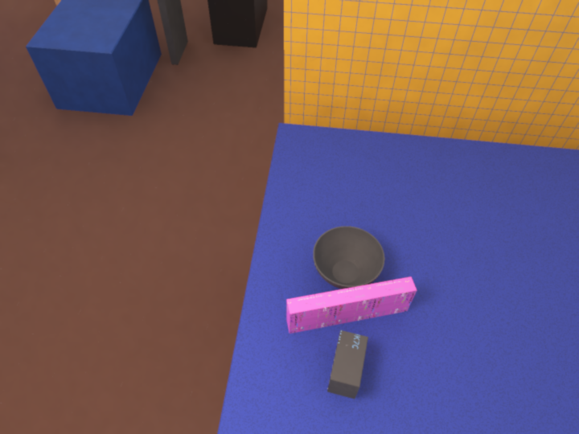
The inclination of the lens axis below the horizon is 53°.
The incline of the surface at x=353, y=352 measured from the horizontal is 0°.
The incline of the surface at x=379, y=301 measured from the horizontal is 90°.
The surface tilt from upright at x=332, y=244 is 35°.
